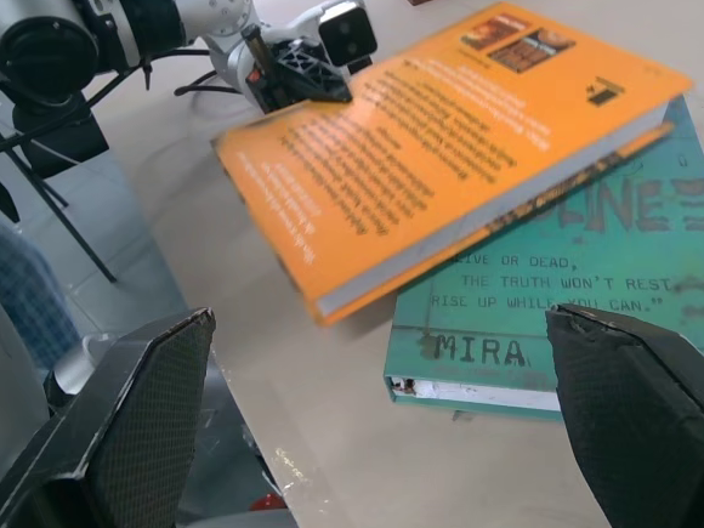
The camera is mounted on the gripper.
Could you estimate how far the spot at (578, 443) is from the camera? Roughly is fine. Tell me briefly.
About 9 centimeters.

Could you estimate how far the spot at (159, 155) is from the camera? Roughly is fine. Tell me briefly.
About 43 centimeters.

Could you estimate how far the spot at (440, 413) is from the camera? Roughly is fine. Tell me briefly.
About 24 centimeters.

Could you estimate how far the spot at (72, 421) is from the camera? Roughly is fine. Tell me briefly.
About 6 centimeters.

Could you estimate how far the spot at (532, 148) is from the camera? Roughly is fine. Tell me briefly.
About 25 centimeters.

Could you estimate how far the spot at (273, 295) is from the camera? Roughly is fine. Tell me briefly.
About 31 centimeters.

